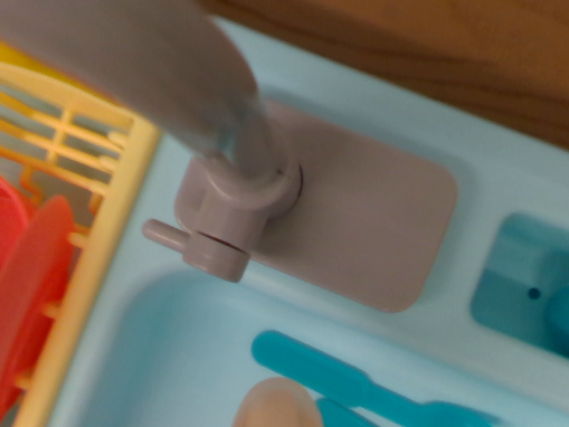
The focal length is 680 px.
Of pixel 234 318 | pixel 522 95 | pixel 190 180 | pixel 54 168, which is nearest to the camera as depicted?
pixel 190 180

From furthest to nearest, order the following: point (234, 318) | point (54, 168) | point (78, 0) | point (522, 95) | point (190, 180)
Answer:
point (522, 95), point (234, 318), point (54, 168), point (190, 180), point (78, 0)

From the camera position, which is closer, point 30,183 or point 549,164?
point 549,164

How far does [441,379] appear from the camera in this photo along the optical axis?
0.283 metres

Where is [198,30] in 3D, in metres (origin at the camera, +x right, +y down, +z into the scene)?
(-0.012, -0.026, 0.098)

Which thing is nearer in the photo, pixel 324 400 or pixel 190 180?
pixel 190 180

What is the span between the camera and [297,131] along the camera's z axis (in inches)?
8.56

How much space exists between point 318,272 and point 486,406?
0.381 ft

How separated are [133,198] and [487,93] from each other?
19.2cm

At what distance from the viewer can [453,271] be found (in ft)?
0.747

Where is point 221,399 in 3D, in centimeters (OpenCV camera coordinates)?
(-2.7, 7.9, 28.9)

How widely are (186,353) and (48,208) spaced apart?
0.321ft

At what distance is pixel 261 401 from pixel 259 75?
0.396 feet

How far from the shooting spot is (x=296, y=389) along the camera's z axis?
0.572 ft

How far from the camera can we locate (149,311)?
25.7 cm

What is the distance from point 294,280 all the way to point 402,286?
0.118ft

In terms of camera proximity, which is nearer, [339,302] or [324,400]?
[339,302]

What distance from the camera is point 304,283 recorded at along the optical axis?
0.226 meters

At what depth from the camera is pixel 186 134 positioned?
106 millimetres

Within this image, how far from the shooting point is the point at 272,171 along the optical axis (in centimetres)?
16.8

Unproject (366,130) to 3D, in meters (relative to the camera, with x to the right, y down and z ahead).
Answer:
(0.028, -0.029, 0.235)

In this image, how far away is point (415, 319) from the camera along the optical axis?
22.6 centimetres

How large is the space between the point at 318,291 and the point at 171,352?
0.305 ft
